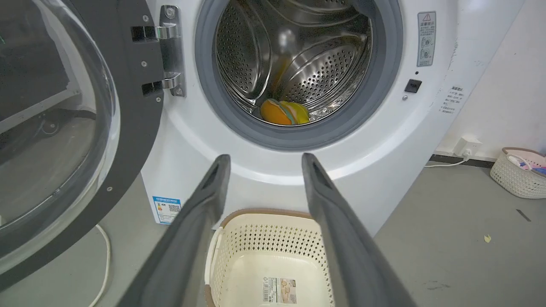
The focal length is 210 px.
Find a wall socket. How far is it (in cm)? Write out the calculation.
Position in the image: (469, 143)
Opposite edges: (457, 142), (476, 153)
Apparent size = √((476 − 457)² + (153 − 142)²) = 22 px
Actual size ≈ 11.0 cm
Depth = focal length × actual size ÷ apparent size = 210 × 11.0 ÷ 22 = 105.0 cm
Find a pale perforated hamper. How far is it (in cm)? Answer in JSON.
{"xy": [266, 269], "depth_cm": 53.2}
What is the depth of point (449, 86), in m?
0.334
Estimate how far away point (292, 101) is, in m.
0.777
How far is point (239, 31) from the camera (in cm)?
65.6
